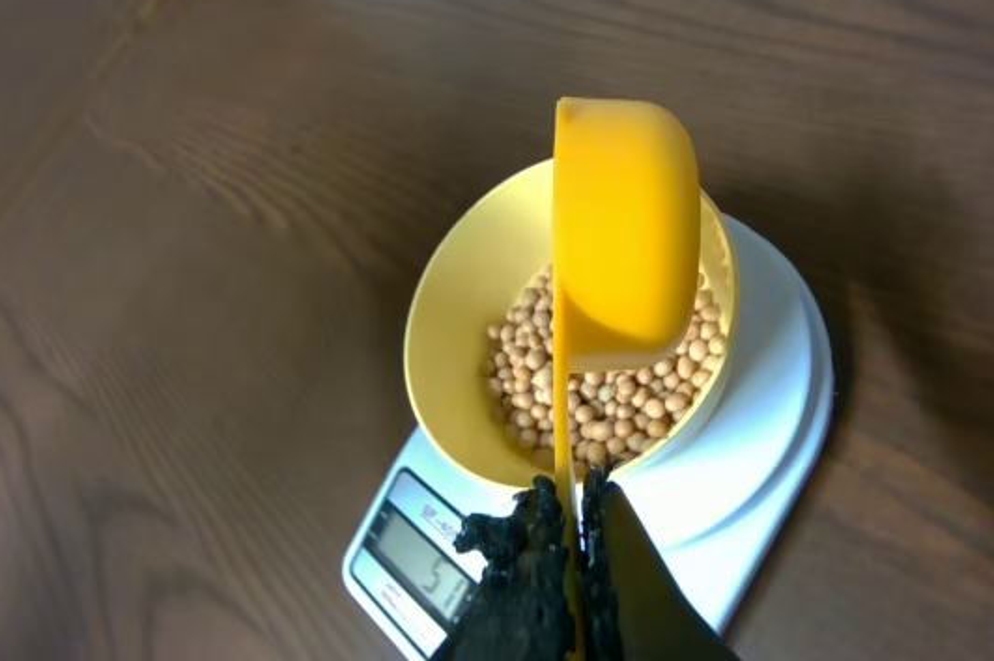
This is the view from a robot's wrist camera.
lateral move to align with the bright yellow scoop: 1.2cm right.
TCP approach distance the bright yellow scoop: 3.7cm.
